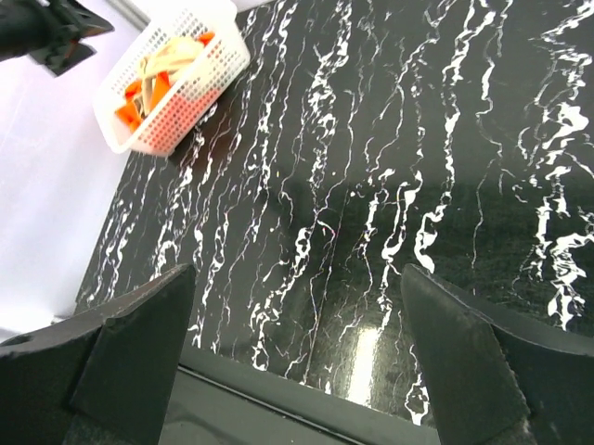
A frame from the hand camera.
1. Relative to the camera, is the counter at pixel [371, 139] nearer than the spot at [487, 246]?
no
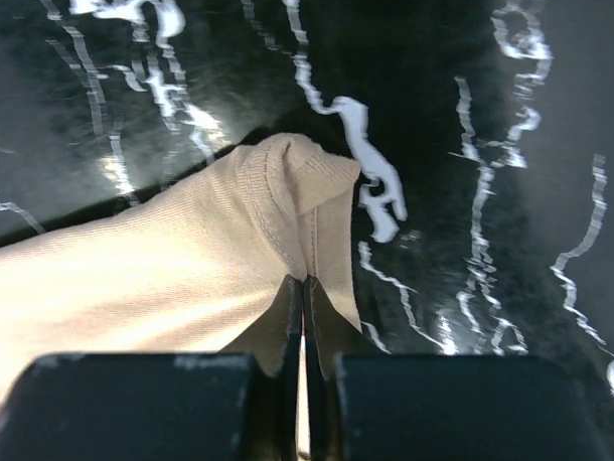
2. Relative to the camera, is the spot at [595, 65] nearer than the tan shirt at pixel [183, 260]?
yes
